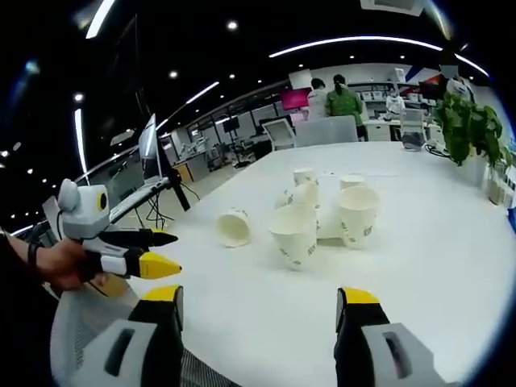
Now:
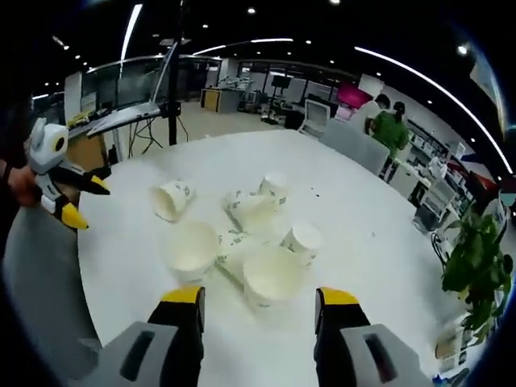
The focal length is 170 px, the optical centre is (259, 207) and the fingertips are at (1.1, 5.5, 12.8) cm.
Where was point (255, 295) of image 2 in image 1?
[359, 215]
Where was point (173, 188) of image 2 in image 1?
[235, 212]
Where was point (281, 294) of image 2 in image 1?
[372, 203]
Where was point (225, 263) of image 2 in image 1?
[320, 228]
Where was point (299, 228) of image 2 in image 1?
[345, 177]
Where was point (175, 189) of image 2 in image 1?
[237, 212]
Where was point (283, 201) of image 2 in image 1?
[317, 182]
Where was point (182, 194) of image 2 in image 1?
[244, 215]
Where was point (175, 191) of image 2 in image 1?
[238, 213]
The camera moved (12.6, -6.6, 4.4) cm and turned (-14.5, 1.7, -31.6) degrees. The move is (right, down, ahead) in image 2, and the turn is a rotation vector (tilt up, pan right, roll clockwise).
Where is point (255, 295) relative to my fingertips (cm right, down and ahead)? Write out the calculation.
Match in image 1: (359, 215)
Lens distortion: too large to triangulate
Depth by eye ≈ 17.6 cm
Right of the camera ≈ -0.4 cm
Down from the camera ≈ 10.1 cm
Offset = (right, down, depth) − fingertips = (-0.4, 10.1, 17.6) − (1.1, 5.5, 12.8) = (-1.5, 4.6, 4.8) cm
Between the fingers? no
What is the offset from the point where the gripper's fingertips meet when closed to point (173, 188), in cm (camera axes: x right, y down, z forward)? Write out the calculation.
Match in image 1: (235, 212)
Lens distortion: too large to triangulate
Depth by eye ≈ 28.7 cm
Right of the camera ≈ -15.9 cm
Down from the camera ≈ -3.6 cm
Offset = (right, down, depth) − fingertips = (-15.9, -3.6, 28.7) − (1.1, 5.5, 12.8) = (-17.0, -9.1, 15.9) cm
Between the fingers? no
